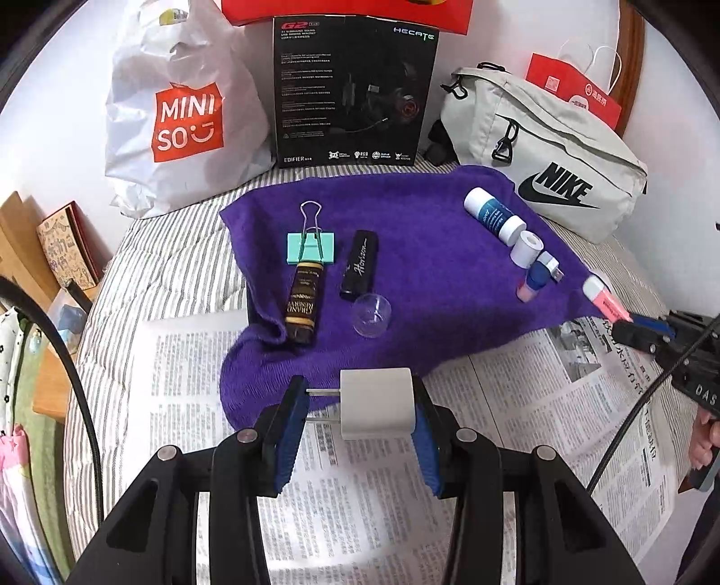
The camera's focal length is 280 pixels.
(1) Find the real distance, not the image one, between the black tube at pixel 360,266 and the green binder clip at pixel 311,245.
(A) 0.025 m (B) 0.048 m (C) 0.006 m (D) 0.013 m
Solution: B
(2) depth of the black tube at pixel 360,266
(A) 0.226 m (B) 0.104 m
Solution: A
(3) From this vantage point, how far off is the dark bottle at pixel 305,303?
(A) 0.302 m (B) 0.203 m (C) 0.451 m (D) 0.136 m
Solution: B
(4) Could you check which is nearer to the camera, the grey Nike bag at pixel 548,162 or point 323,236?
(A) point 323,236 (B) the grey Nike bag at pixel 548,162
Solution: A
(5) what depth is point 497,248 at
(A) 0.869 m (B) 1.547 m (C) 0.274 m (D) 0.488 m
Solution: C
